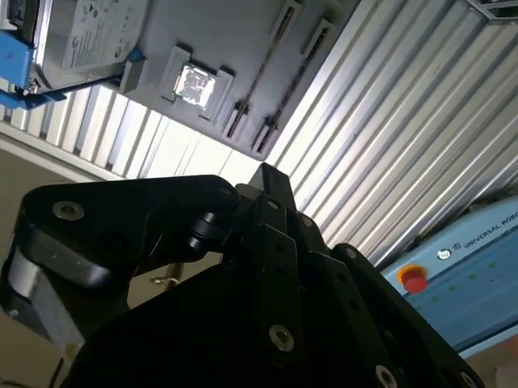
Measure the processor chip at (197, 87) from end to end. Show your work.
Real size: about 3.7 cm
Edges: (178, 78), (211, 94)
Apparent size = sqrt((211 - 178)^2 + (94 - 78)^2) = 37 px
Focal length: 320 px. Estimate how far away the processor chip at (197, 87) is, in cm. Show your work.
Depth = focal length * real size / apparent size = 320 * 3.7 / 37 = 32.0 cm
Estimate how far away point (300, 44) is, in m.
0.313
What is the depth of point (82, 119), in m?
0.362
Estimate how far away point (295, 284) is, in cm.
8.0
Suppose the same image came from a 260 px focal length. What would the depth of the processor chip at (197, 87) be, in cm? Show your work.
Depth = focal length * real size / apparent size = 260 * 3.7 / 37 = 26.0 cm
